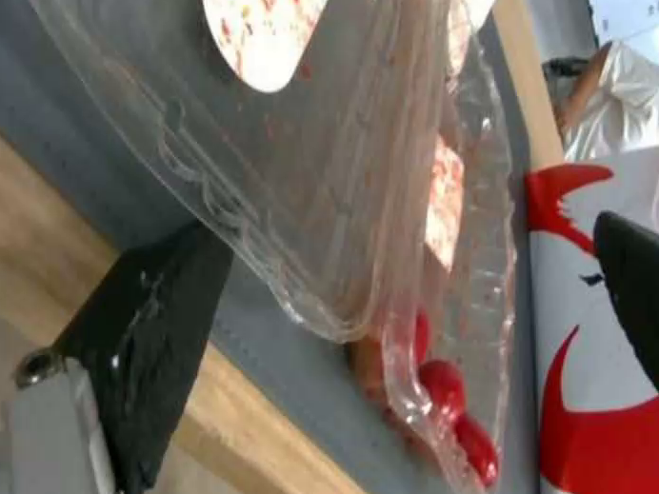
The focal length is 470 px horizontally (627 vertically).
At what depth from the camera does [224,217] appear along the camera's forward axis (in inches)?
5.25

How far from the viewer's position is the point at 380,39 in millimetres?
216

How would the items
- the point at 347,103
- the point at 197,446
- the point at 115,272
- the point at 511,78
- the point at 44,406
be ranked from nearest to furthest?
the point at 44,406 → the point at 115,272 → the point at 197,446 → the point at 347,103 → the point at 511,78

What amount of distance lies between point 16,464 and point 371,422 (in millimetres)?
133

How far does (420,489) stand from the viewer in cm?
20.7

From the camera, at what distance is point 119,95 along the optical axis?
0.114m

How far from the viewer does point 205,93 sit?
0.134 meters

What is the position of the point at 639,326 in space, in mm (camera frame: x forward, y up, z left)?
(100, -14, -72)

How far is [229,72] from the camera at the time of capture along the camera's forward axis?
141 millimetres

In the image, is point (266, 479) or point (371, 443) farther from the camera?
point (371, 443)

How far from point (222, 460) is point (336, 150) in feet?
0.301

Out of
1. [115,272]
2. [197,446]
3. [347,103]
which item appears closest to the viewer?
[115,272]

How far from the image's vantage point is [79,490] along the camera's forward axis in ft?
0.210

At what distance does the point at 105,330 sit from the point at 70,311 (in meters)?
0.031

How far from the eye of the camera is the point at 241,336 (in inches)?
5.34

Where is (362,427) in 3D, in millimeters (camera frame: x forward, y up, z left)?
(178, -52, -13)

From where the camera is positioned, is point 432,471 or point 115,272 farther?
point 432,471

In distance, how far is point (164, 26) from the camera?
12.6 cm

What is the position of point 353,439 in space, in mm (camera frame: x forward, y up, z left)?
(172, -53, -10)

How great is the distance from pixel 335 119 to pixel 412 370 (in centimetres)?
7.8

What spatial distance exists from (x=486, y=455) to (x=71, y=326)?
0.151m

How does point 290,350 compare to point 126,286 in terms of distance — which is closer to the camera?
point 126,286

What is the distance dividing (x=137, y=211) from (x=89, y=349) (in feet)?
0.134
